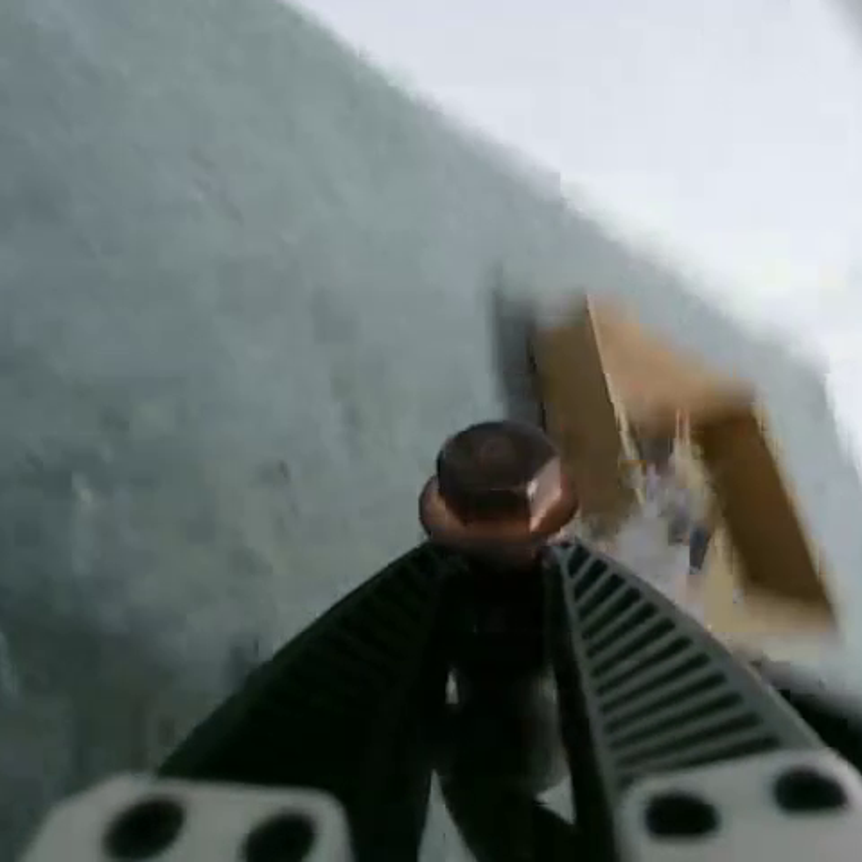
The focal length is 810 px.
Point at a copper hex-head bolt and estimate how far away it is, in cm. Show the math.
Pixel: (498, 498)
Edge pixels: (436, 469), (575, 512)
Span in the image = √((575 - 436)² + (512 - 469)²) = 145 px
True span ≈ 2.2 cm
Depth = focal length × true span / span in the image = 810 × 2.2 / 145 = 12.3 cm
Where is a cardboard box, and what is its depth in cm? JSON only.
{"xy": [589, 351], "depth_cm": 38.1}
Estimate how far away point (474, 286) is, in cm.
37.8
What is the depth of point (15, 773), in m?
0.16
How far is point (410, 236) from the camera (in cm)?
36.1
